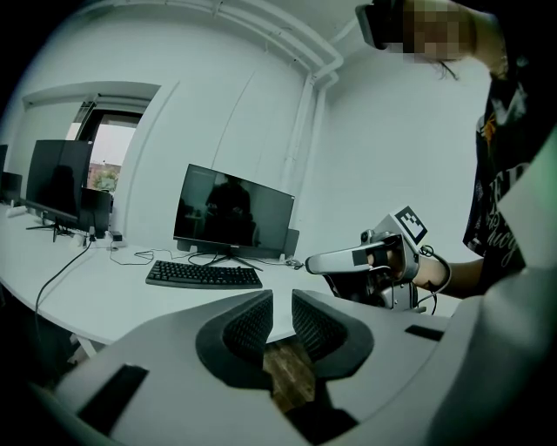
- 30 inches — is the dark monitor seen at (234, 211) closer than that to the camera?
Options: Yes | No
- Yes
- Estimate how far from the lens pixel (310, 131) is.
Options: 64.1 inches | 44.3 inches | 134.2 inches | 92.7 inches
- 44.3 inches
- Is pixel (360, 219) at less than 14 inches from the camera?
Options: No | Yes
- No
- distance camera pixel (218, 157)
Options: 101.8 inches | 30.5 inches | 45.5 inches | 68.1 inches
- 30.5 inches
